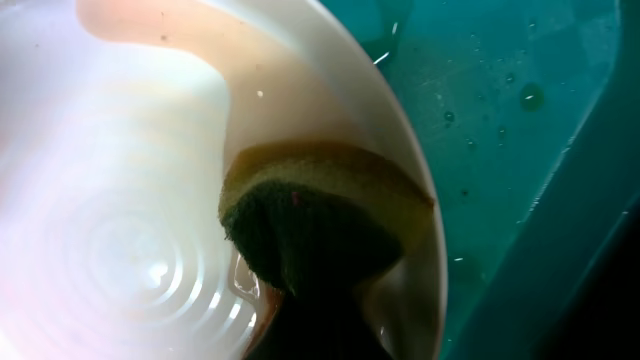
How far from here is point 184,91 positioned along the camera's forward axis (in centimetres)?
9.9

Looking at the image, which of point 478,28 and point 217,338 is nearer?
point 478,28

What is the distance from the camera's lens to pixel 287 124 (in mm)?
96

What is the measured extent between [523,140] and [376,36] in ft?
0.166

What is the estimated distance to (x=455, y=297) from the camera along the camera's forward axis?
0.331 ft

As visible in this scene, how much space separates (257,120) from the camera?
0.318 ft

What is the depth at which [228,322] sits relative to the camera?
0.360 ft

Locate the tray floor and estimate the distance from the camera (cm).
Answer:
(500, 120), 9.1 cm

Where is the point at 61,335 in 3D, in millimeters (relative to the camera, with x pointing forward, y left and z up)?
(113, 90, -55)

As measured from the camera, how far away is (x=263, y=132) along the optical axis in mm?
97

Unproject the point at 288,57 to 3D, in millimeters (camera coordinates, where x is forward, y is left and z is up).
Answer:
(93, 8, 35)

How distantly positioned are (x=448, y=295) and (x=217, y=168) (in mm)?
82

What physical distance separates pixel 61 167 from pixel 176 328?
6.5 centimetres

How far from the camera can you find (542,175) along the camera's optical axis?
0.092 m

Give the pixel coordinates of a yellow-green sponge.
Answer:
[320, 220]

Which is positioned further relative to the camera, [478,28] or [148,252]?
[148,252]

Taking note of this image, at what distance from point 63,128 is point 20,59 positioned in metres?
0.023

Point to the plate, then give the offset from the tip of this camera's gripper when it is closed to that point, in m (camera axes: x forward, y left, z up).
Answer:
(121, 199), offset (0.010, 0.063, 0.028)

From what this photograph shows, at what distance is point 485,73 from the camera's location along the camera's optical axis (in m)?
0.089
